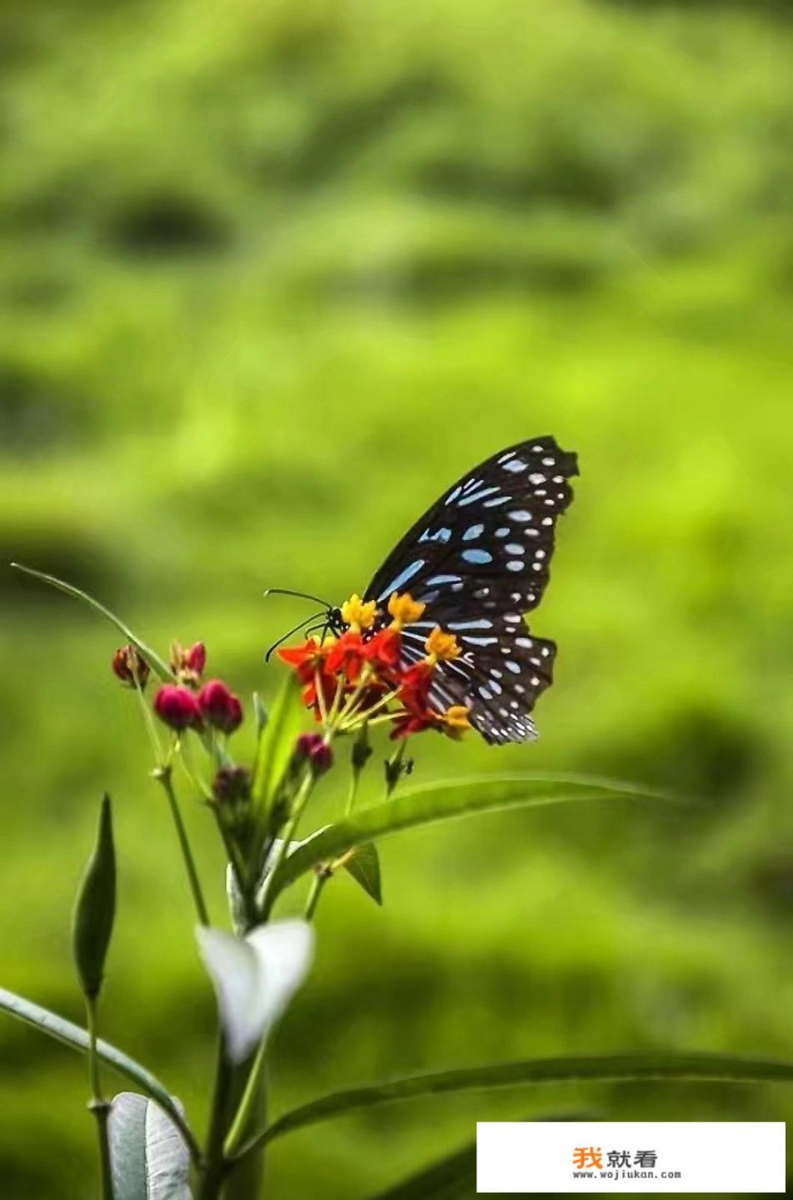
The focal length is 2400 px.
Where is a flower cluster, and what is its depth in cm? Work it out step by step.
Pixel: (376, 671)
Edge pixels: (278, 652), (468, 709)
Span in the image = sqrt((468 - 278)**2 + (709 - 652)**2) = 198 px
Actual span ~ 4.4 cm
Distance = focal length * actual span / span in the image = 2400 * 4.4 / 198 = 53.3 cm
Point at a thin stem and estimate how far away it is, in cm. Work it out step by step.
Pixel: (184, 844)
Edge pixels: (162, 767), (206, 924)
Span in the image = sqrt((206 - 162)**2 + (924 - 767)**2) = 163 px
Actual span ~ 3.4 cm
Distance = focal length * actual span / span in the image = 2400 * 3.4 / 163 = 50.1 cm
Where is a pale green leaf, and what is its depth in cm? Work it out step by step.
Pixel: (444, 810)
Edge pixels: (278, 867), (656, 792)
Span in the image = sqrt((656 - 278)**2 + (867 - 792)**2) = 385 px
Actual span ~ 8.1 cm
Distance = focal length * actual span / span in the image = 2400 * 8.1 / 385 = 50.5 cm
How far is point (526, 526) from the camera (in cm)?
67.1
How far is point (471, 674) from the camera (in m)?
0.682
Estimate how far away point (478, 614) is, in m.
0.664
